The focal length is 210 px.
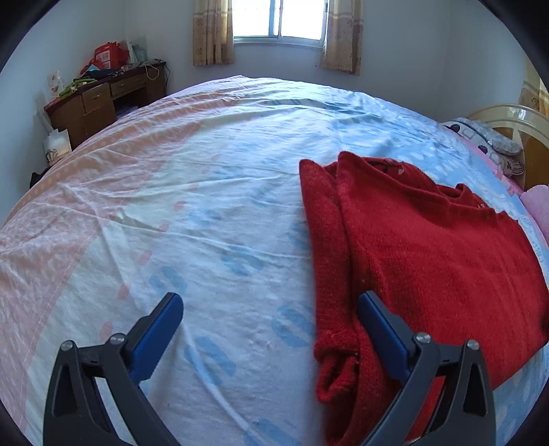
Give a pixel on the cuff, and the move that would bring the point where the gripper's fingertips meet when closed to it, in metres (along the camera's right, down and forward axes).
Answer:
(335, 371), offset (0.033, 0.032, -0.049)

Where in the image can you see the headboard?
(515, 120)

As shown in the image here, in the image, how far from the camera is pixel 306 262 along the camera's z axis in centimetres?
14.1

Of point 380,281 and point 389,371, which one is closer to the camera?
point 389,371

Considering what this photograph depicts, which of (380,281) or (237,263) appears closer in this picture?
(380,281)

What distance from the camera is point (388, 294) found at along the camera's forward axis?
0.095 metres

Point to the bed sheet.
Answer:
(206, 213)

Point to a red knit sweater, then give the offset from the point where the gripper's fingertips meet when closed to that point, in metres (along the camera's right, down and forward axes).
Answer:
[429,254], offset (0.117, -0.020, -0.012)

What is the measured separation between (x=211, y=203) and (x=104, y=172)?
6.86 inches

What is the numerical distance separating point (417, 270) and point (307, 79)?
1951 millimetres

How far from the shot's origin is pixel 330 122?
0.352m

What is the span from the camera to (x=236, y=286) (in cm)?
12.6

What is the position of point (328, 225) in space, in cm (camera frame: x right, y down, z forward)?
(3.9, -0.5, 13.3)

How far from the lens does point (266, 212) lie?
0.570 feet

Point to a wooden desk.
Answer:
[103, 100]

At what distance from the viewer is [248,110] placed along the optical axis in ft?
1.238

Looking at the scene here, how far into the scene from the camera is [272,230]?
6.32 inches

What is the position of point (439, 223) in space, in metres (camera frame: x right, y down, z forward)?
(0.173, -0.010, 0.160)

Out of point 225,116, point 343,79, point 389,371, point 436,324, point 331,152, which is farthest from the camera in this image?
point 343,79

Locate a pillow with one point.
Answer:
(494, 144)

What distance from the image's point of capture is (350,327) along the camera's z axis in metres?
0.093

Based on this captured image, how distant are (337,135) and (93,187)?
0.365 metres

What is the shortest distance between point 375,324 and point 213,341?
0.084 m
